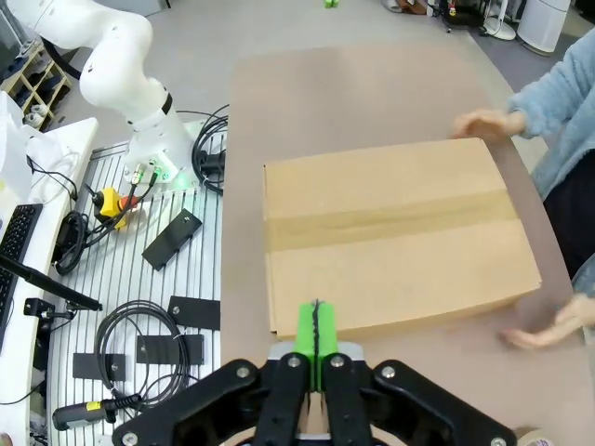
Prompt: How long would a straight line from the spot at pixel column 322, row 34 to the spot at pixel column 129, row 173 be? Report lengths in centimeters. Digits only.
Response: 210.4

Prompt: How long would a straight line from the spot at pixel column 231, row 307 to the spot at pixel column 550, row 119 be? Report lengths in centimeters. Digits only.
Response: 67.5

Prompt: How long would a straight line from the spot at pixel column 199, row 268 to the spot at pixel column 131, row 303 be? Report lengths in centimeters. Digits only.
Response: 17.0

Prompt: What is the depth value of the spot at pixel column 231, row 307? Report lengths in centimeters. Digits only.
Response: 49.1

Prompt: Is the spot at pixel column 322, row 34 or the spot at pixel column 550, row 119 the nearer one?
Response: spot at pixel column 550, row 119

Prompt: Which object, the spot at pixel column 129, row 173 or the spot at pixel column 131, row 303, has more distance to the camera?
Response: spot at pixel column 129, row 173

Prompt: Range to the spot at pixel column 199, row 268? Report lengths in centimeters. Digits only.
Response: 69.1

